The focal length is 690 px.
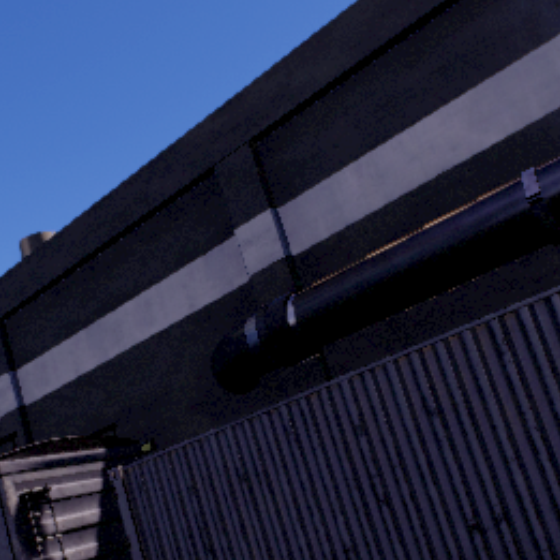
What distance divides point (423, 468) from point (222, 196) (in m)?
9.11

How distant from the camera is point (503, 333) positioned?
651 centimetres

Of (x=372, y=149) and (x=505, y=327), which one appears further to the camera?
(x=372, y=149)

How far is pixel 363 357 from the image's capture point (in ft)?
41.0

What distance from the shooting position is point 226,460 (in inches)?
320

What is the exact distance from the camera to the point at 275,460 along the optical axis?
7705 mm

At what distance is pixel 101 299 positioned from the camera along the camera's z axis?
16.4m

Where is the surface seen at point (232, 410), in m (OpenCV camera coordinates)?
(-1.00, 2.77, 13.98)

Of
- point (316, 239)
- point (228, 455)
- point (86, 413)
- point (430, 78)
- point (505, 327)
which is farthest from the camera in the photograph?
point (86, 413)

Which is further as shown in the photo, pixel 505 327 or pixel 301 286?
pixel 301 286

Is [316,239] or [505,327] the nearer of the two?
[505,327]

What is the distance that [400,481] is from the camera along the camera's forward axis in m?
6.86

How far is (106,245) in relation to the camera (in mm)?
16330

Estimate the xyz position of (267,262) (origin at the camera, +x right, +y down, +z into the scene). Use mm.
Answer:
(-278, -238, 13644)

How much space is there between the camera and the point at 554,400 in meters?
6.18

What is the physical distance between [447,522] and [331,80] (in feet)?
29.3

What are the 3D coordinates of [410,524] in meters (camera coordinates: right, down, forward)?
(1.33, 2.51, 6.75)

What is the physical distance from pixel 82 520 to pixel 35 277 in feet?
27.7

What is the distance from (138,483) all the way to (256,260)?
5.98m

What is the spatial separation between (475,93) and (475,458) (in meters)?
7.30

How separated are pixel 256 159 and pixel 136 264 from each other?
390 centimetres

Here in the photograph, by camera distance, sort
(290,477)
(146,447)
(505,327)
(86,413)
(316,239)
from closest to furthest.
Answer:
(505,327) → (290,477) → (316,239) → (146,447) → (86,413)

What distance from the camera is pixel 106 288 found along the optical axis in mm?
16399
